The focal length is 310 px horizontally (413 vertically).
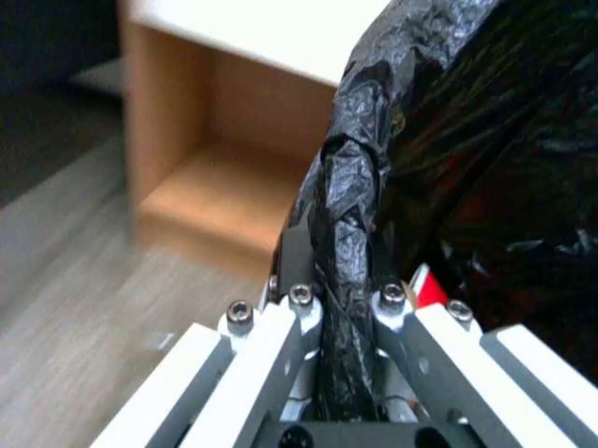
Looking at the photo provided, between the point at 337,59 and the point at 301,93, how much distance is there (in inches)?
13.07

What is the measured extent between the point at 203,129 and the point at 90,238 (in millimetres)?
280

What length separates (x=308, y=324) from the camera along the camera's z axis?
0.310 feet

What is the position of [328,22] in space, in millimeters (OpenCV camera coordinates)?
(35, -176, 356)

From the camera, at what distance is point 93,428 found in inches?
13.21

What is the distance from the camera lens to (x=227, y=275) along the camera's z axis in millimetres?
539

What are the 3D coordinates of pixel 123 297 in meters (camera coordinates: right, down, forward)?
(-0.266, 0.084, 0.458)

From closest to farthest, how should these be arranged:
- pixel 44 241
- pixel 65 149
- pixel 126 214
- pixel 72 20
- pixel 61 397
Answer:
1. pixel 61 397
2. pixel 72 20
3. pixel 44 241
4. pixel 126 214
5. pixel 65 149

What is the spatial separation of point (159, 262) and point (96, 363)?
0.16m

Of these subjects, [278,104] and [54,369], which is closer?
[54,369]

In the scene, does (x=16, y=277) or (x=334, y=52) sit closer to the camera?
(x=334, y=52)

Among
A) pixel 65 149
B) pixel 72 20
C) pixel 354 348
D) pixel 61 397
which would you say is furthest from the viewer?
pixel 65 149

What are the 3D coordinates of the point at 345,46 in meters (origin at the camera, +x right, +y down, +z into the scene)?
(0.056, -0.158, 0.363)

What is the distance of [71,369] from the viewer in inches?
14.64

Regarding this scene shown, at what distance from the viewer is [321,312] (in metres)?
0.10

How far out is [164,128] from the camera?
0.51 meters

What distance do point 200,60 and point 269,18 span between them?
0.28m

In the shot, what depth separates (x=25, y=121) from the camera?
701mm

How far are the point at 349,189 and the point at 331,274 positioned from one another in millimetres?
22

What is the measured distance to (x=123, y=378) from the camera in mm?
380

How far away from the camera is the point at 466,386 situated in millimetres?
66

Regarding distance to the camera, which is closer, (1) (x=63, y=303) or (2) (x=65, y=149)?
(1) (x=63, y=303)
